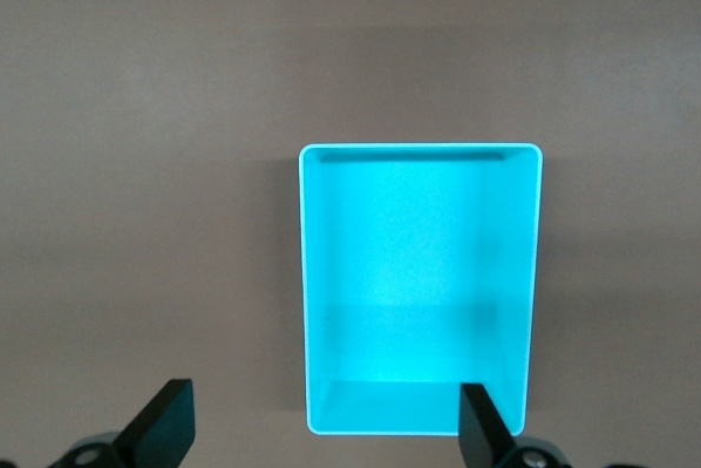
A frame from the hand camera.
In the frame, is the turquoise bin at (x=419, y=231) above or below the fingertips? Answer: Above
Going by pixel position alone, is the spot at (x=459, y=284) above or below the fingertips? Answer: Above
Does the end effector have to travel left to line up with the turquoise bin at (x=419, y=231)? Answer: No
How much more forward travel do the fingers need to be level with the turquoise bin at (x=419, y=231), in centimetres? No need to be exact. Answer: 40 cm
